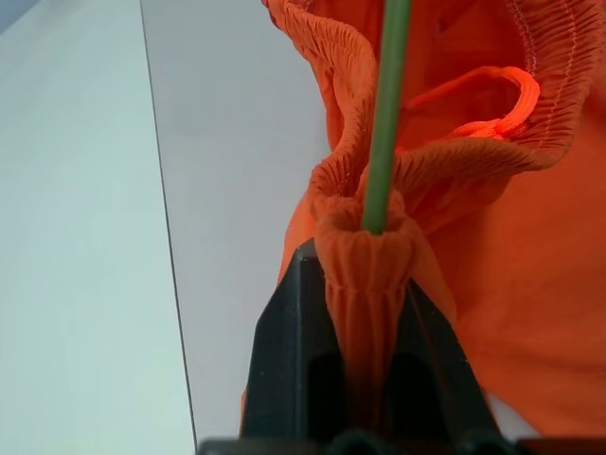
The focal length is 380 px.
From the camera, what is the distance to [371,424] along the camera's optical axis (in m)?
0.062

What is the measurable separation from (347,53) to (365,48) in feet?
0.035

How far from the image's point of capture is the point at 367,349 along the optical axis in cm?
6.0

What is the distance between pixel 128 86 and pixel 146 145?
9.6cm

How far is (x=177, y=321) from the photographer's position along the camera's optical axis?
1.005ft

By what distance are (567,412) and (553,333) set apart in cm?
3.6

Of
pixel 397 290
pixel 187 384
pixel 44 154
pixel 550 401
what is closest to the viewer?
pixel 397 290

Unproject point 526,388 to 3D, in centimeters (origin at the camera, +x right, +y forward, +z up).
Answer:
(10.8, 18.0, -7.8)

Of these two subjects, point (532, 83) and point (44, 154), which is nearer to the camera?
point (532, 83)

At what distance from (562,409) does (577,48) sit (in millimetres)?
159

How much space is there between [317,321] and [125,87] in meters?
0.461

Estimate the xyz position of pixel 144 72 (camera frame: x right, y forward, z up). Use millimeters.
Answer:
(-181, 423, 177)

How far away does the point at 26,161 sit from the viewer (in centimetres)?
48.7

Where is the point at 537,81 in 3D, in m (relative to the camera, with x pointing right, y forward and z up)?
(0.068, 0.109, 0.043)

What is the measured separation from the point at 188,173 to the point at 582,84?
0.309 m

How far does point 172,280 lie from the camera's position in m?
0.322

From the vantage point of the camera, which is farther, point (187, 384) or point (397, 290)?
point (187, 384)

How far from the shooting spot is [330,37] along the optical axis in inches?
4.24

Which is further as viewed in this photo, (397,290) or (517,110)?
(517,110)

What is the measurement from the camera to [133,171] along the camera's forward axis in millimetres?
387

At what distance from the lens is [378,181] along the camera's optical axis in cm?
6.2

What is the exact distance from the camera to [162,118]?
388 mm

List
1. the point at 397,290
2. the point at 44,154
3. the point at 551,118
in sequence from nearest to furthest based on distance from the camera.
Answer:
the point at 397,290 < the point at 551,118 < the point at 44,154
